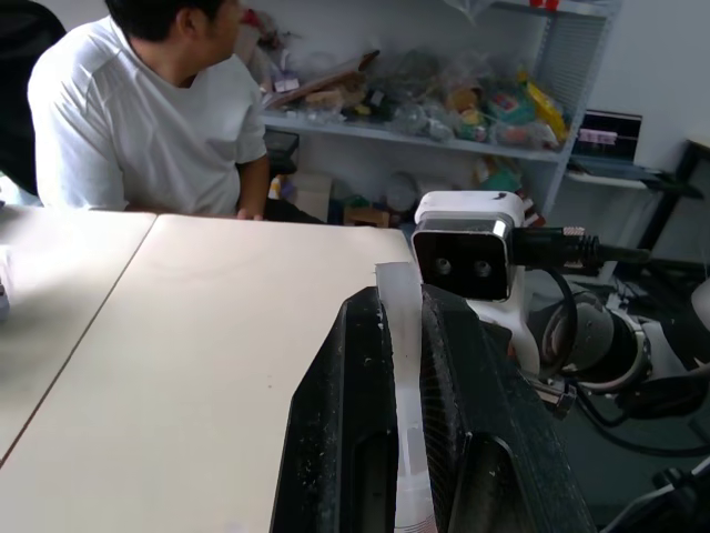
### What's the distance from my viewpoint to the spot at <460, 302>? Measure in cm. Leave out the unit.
8.9

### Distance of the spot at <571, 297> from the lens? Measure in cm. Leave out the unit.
26.5

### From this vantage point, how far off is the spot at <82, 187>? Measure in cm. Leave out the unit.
79.7

